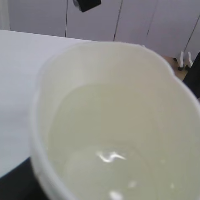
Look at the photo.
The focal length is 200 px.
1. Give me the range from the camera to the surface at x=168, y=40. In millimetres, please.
1954 mm
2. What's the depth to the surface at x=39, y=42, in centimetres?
39.1 cm
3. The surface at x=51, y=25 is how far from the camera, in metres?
1.525 m
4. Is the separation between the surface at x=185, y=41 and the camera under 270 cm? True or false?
true
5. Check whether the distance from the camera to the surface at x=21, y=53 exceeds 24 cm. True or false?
true
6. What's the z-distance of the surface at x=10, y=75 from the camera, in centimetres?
30.0 cm
